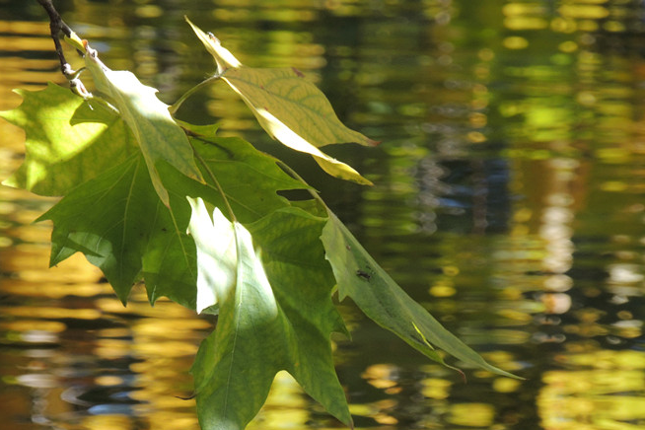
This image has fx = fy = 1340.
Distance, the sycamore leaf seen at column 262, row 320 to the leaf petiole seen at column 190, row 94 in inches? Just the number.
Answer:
5.3
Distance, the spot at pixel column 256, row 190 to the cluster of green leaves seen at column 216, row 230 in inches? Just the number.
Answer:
2.3
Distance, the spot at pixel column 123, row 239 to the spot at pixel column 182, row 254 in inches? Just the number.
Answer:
1.8
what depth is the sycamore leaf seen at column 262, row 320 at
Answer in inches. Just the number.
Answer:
30.6
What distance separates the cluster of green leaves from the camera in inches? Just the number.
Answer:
30.1
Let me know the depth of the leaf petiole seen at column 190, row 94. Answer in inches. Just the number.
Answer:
30.0
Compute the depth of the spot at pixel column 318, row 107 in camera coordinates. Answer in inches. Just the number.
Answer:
32.4
